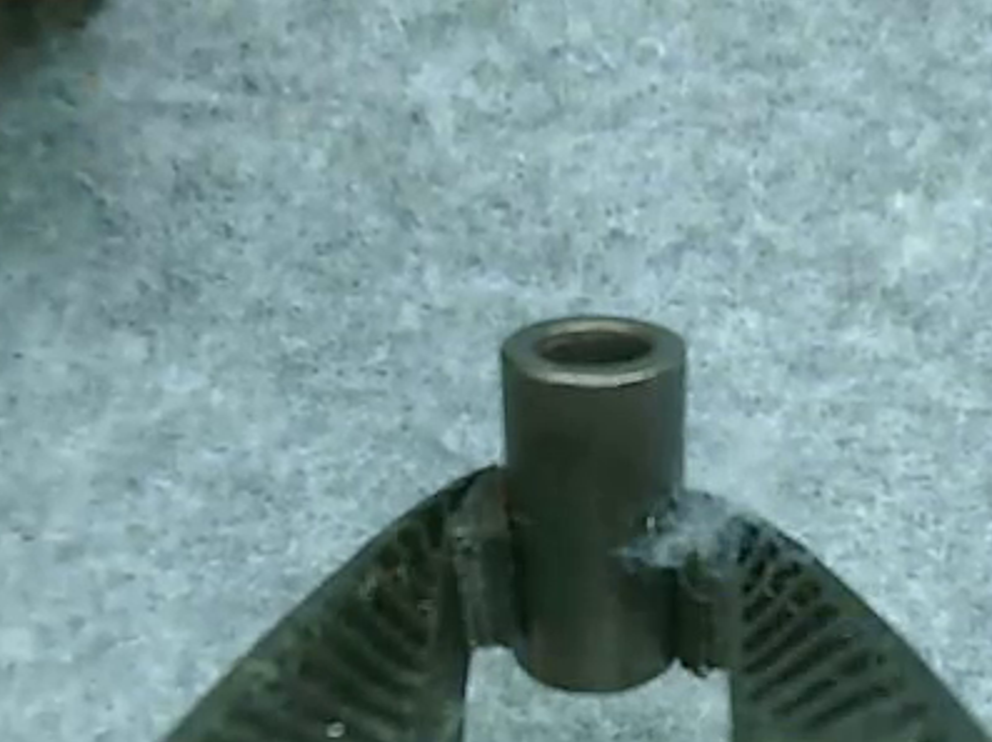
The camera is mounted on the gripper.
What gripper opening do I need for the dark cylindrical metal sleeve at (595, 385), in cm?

1.6 cm.

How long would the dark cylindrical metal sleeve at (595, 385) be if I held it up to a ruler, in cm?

3.8 cm.

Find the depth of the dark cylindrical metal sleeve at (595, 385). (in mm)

105 mm.

